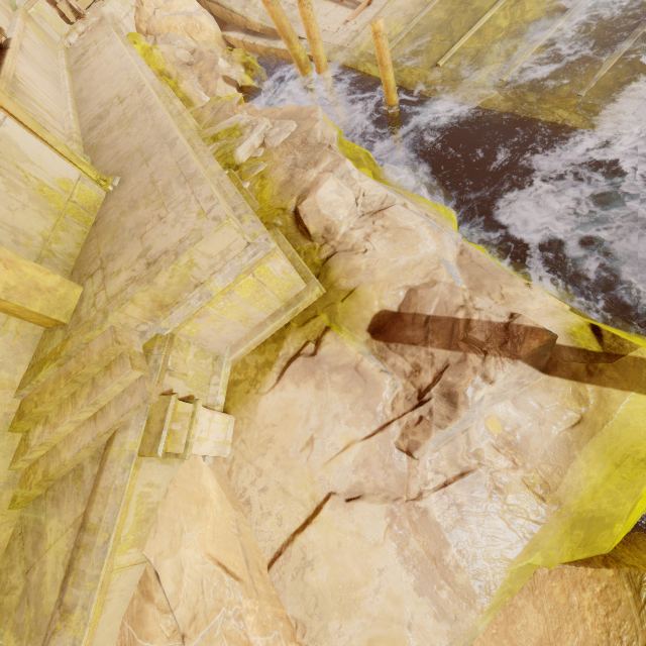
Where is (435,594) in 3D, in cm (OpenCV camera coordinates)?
(103, 249, 297)

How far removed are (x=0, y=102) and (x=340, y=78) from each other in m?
8.08

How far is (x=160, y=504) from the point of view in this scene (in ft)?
10.9

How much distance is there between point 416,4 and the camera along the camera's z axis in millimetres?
8438

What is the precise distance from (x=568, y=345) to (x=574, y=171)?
4.41 meters

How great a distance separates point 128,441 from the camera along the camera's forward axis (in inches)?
123

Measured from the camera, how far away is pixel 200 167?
4148mm

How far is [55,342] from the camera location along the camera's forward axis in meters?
3.57

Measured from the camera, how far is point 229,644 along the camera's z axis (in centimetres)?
282

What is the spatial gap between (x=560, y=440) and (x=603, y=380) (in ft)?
2.60

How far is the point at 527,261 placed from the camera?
5.60m

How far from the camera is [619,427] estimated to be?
10.3ft

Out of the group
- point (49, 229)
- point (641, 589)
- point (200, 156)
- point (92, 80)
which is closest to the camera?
point (641, 589)

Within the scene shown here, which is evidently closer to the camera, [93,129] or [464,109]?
[93,129]

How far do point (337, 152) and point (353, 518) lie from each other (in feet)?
16.9

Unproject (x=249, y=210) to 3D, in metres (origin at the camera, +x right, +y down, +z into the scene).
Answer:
(-0.87, -1.34, 3.85)

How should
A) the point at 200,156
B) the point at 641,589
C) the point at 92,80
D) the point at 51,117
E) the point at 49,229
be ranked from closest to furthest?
the point at 641,589 → the point at 49,229 → the point at 200,156 → the point at 51,117 → the point at 92,80

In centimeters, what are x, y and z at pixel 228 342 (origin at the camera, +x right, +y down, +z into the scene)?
(-125, 26, 427)

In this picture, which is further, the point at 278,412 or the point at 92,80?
the point at 92,80

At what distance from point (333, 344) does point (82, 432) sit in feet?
9.23

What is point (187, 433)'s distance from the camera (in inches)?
132

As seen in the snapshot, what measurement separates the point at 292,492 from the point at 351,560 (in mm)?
867

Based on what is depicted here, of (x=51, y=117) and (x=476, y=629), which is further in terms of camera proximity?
(x=51, y=117)
